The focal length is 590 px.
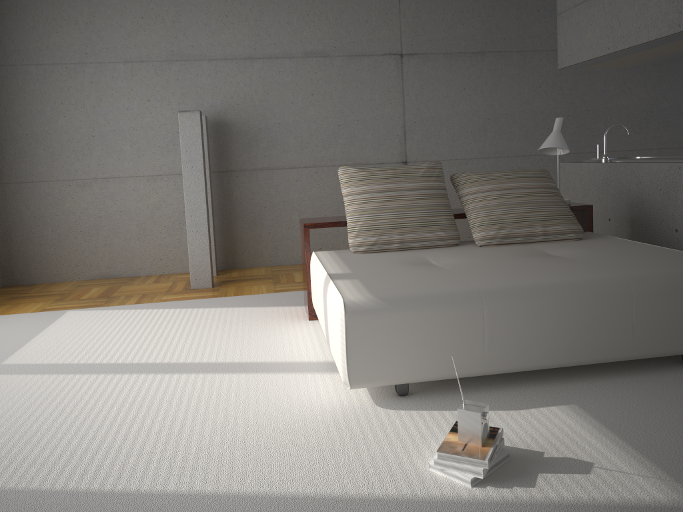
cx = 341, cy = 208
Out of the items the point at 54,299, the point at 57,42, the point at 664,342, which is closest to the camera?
the point at 664,342

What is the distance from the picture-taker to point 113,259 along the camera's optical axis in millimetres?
6411

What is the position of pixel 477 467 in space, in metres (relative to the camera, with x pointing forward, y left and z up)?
(2.08, -0.48, -0.91)

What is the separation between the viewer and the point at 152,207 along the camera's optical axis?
21.1 feet

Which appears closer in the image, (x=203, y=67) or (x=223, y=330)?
(x=223, y=330)

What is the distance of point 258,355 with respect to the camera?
11.8ft

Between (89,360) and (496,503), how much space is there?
270 cm

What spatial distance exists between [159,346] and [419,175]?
214 cm

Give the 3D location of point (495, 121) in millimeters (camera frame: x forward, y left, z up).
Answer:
(6896, -1798, 1020)

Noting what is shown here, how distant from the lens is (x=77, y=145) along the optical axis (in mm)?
6270

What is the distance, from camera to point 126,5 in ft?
20.4

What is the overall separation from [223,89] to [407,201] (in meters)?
3.16

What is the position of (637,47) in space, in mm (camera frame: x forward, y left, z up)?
(4868, -2448, 1331)

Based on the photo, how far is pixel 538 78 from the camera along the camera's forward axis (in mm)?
6932

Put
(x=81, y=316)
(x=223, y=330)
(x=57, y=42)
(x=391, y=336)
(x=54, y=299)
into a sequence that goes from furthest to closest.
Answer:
1. (x=57, y=42)
2. (x=54, y=299)
3. (x=81, y=316)
4. (x=223, y=330)
5. (x=391, y=336)

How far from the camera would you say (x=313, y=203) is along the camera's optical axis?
667cm

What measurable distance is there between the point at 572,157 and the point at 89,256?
566 cm

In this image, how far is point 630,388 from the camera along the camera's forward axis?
2842mm

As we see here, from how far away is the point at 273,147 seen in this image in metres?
6.56

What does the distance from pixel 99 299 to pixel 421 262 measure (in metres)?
3.26

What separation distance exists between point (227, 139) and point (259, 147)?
0.36 metres

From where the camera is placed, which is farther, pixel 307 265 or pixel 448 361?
pixel 307 265

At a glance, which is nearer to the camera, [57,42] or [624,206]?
[624,206]
